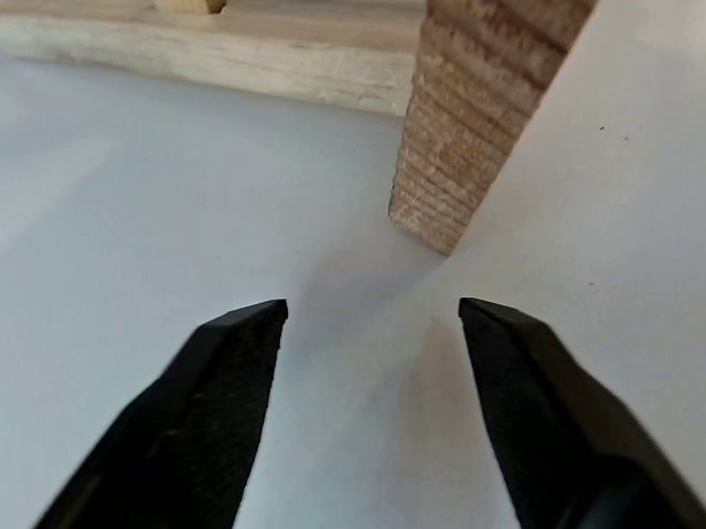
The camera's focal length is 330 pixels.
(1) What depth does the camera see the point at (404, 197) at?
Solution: About 0.112 meters.
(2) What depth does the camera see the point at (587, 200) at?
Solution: About 0.127 meters.
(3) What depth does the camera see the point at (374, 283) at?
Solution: About 0.120 meters.
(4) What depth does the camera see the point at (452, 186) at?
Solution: About 0.097 meters.
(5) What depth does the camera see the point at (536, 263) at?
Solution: About 0.118 meters.
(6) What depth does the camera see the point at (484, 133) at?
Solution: About 0.078 meters.
